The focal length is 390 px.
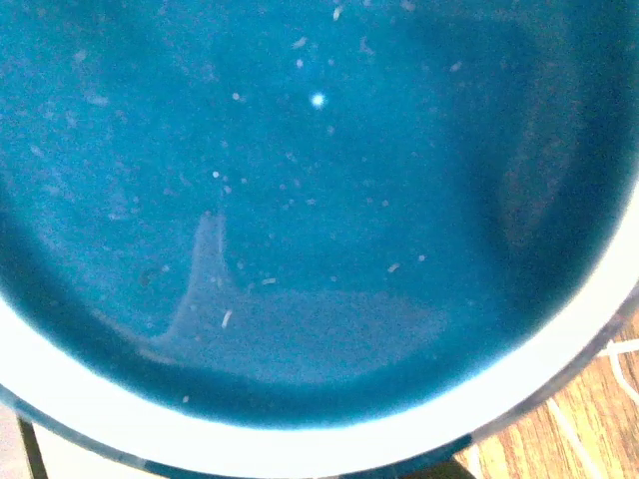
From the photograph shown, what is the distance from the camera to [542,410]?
0.18m

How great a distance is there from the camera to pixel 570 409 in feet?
0.60

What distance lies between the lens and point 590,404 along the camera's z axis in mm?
183

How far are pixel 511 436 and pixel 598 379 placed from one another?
4.9 cm

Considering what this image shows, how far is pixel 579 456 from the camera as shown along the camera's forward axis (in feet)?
0.60

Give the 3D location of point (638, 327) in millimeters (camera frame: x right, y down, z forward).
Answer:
(149, 41, 179)

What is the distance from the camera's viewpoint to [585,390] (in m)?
0.18

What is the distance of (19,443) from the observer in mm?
204

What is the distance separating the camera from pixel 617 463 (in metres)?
0.18

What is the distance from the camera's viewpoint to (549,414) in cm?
18.4

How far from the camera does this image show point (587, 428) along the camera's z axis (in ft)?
0.60

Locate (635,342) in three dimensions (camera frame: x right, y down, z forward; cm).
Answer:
(14.7, 4.8, 17.8)

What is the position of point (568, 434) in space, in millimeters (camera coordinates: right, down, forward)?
(120, 93, 184)
